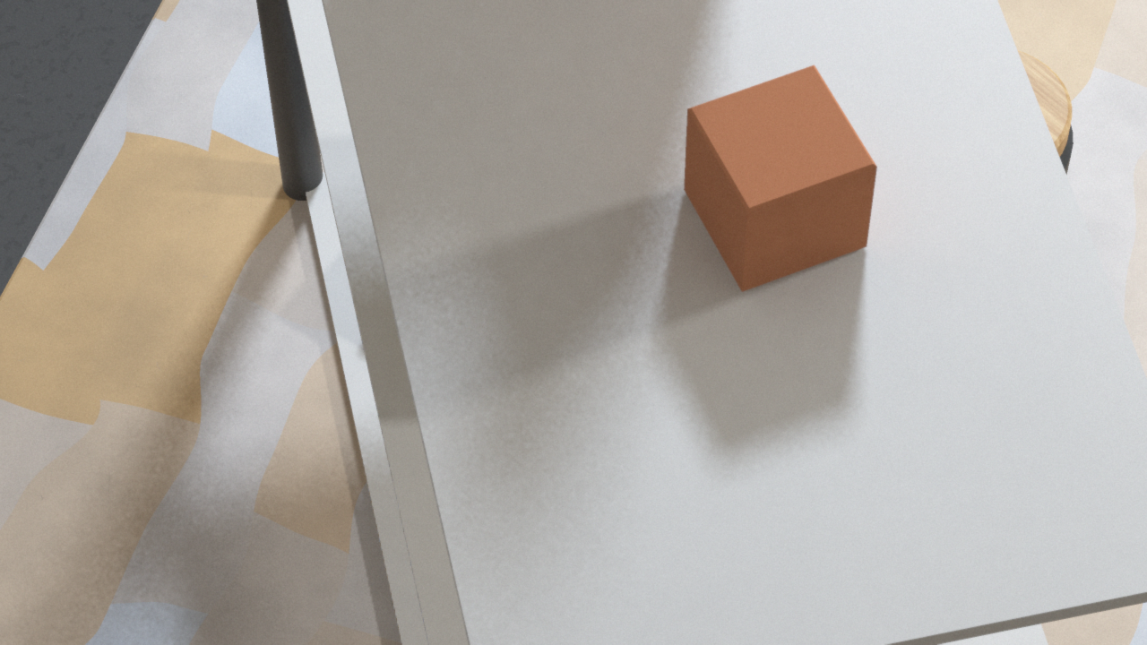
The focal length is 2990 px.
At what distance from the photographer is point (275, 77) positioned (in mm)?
1271

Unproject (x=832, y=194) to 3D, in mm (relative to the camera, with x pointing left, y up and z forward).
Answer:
(-72, 36, 834)

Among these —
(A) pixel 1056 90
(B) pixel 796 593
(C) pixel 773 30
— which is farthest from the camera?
(A) pixel 1056 90

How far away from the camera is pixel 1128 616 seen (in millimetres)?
1221

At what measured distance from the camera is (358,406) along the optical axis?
4.177ft

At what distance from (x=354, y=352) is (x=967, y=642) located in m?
0.379

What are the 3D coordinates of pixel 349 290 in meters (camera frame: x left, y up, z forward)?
(0.098, 0.014, 1.307)

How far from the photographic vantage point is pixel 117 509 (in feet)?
4.108

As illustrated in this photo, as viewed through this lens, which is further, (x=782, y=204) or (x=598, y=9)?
(x=598, y=9)

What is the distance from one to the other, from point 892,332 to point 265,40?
0.477 m

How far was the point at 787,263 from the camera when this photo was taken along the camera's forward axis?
85.3 cm

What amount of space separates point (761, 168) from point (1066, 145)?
1.418 ft

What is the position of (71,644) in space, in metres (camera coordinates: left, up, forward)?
(0.205, -0.131, 1.216)

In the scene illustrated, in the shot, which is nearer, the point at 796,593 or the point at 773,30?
the point at 796,593

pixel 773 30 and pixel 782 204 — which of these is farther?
pixel 773 30

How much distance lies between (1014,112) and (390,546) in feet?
1.407

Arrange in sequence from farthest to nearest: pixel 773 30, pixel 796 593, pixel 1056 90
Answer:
pixel 1056 90 → pixel 773 30 → pixel 796 593

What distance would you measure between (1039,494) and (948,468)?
26 mm

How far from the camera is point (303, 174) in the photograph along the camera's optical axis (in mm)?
1326

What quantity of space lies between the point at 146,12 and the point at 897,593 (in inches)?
59.95

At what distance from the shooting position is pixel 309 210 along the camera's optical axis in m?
1.333

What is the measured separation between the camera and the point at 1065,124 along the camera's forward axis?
1.219 m

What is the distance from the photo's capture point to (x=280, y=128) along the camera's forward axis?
1.302 metres
